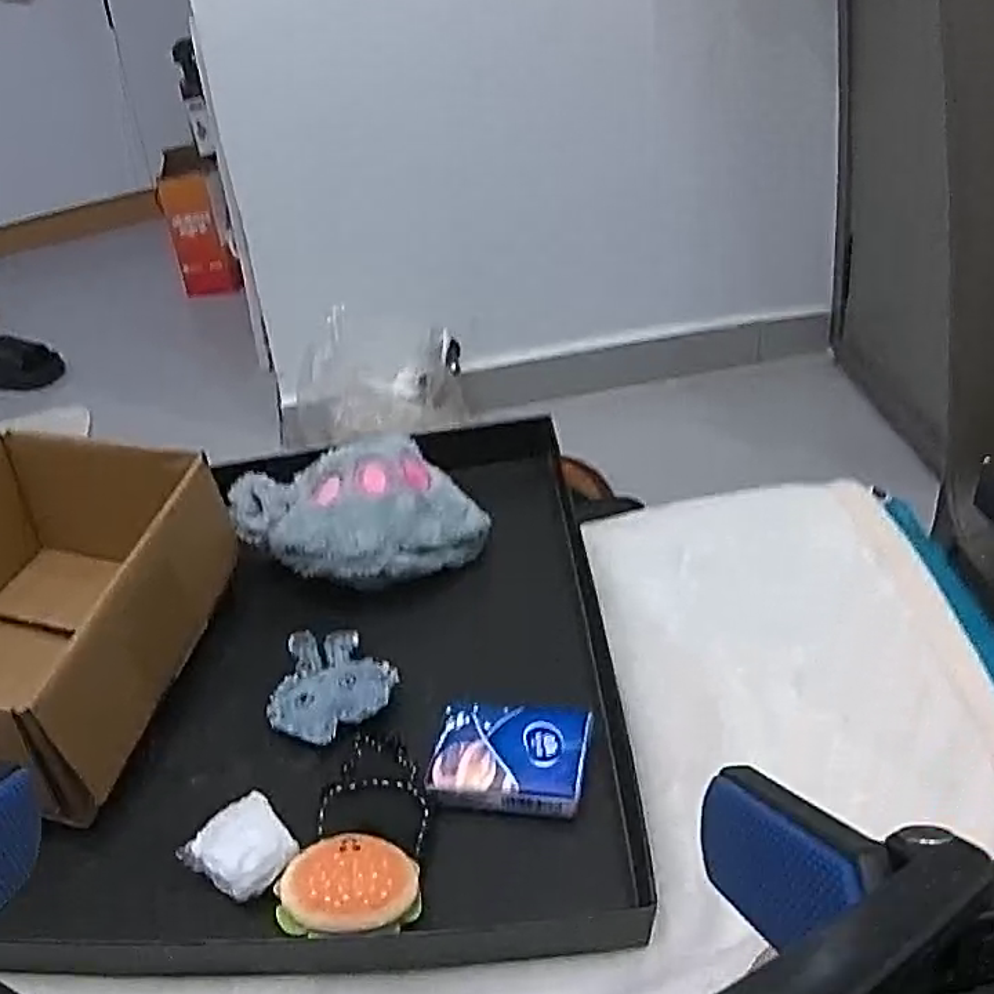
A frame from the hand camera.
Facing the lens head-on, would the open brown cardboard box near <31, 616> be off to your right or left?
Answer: right
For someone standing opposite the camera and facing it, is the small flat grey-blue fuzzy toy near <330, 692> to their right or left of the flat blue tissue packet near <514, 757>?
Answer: right
